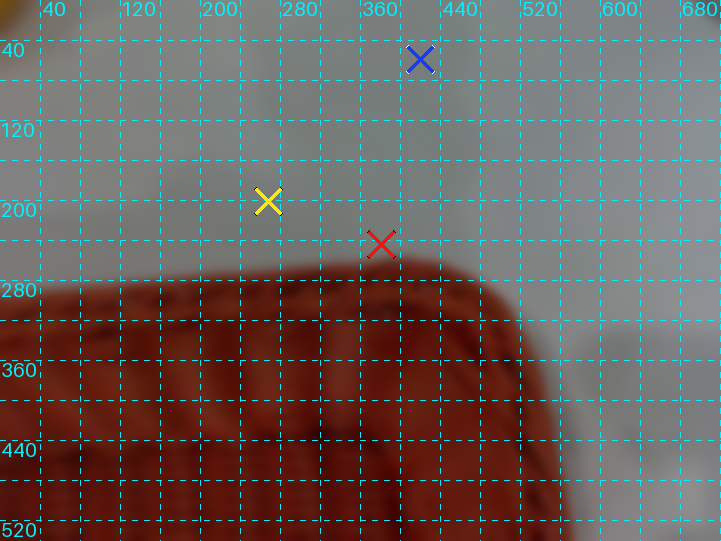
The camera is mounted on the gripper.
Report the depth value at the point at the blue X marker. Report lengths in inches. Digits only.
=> 13.9
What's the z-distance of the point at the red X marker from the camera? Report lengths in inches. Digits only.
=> 12.8
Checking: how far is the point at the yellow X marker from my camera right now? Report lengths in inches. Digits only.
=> 12.9
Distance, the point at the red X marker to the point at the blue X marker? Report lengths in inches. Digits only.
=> 4.0
